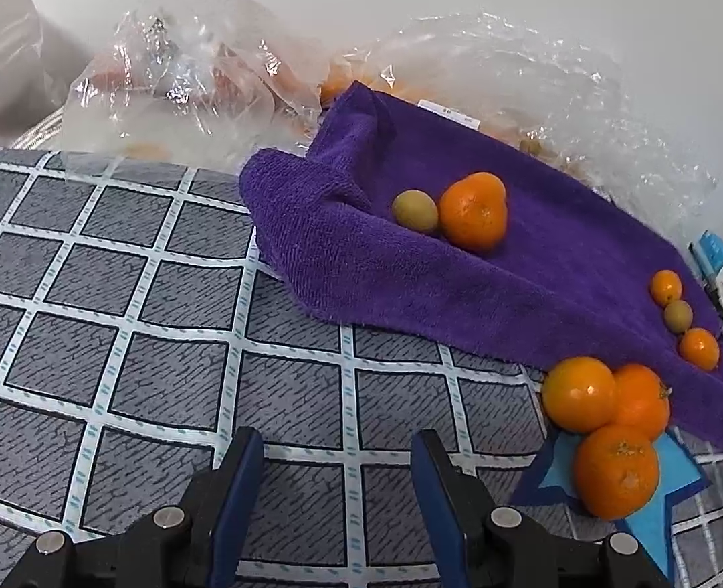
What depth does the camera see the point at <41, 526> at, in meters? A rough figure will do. 0.07 m.
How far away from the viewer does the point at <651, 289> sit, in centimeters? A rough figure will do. 29 cm.
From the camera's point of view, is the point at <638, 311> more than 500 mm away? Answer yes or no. No.
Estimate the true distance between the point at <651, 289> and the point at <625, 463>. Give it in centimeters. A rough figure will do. 23 cm.
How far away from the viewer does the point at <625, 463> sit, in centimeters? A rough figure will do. 13 cm.
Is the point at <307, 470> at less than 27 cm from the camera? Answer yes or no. Yes.
